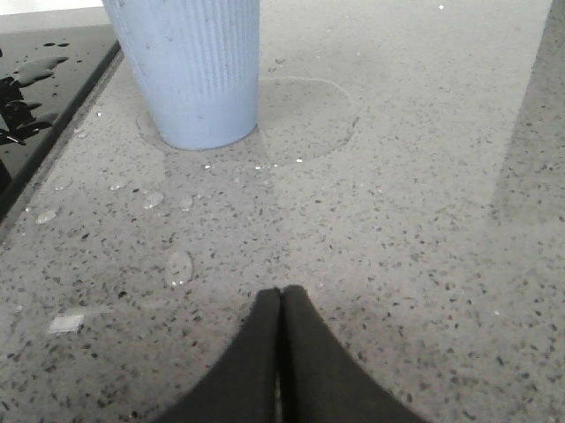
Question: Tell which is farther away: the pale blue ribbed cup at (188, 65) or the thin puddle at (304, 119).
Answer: thin puddle

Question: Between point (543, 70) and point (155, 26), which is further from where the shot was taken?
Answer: point (543, 70)

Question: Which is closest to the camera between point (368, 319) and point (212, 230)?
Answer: point (368, 319)

